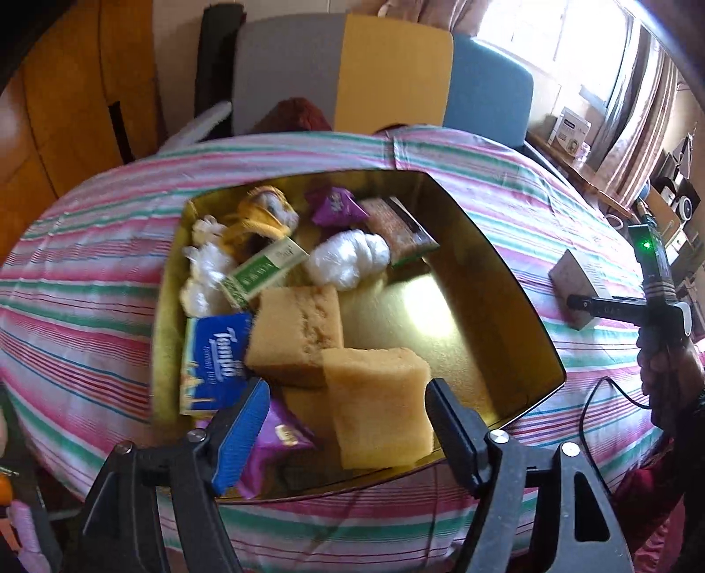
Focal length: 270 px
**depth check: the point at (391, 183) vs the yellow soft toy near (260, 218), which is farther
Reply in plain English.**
Between the point at (391, 183) and the yellow soft toy near (260, 218), the more distant from the lens is the point at (391, 183).

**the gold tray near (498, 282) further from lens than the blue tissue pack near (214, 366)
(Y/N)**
Y.

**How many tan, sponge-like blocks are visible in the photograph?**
Two tan, sponge-like blocks are visible.

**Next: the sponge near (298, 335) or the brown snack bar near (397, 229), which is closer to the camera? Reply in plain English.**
Depth-wise, of the sponge near (298, 335) and the brown snack bar near (397, 229), the nearer is the sponge.

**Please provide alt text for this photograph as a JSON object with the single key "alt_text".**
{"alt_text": "A robotic gripper's view of assorted household items resting on a striped cloth, with a person's hand holding a black device at the right."}

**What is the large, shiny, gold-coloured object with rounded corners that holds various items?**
It is a metallic tray or shallow pan.

